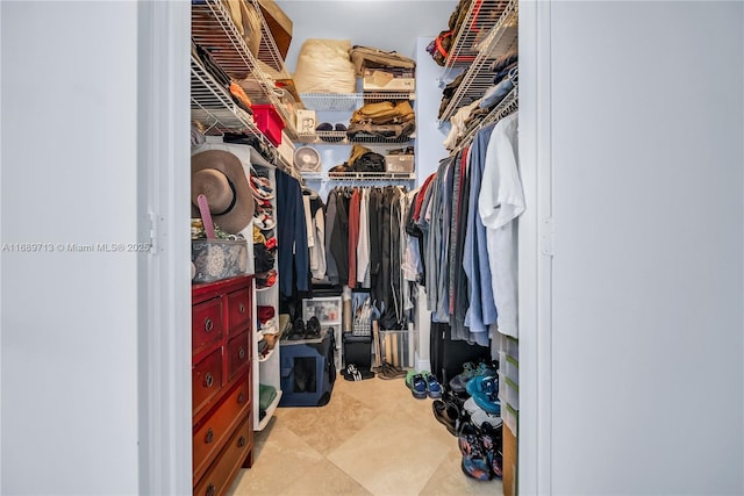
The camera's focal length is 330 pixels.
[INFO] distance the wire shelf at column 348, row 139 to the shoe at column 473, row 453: 2.16 meters
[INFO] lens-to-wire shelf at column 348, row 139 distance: 2.58 meters
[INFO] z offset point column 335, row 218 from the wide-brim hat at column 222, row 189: 1.02 meters
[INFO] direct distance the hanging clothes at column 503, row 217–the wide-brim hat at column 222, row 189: 1.06 meters
